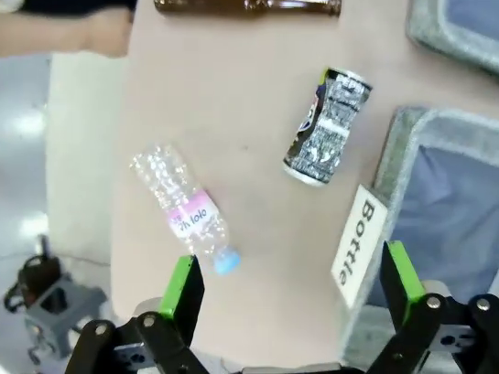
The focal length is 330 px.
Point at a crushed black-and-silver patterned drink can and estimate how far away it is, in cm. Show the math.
Location: (312, 158)
Opposite edges: (302, 180), (352, 73)
Apparent size = sqrt((352 - 302)^2 + (180 - 73)^2) = 118 px
Actual size ≈ 10.9 cm
Depth = focal length * actual size / apparent size = 330 * 10.9 / 118 = 30.5 cm
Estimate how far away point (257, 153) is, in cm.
36.4
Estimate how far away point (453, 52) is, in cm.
24.7
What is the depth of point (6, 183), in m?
1.568
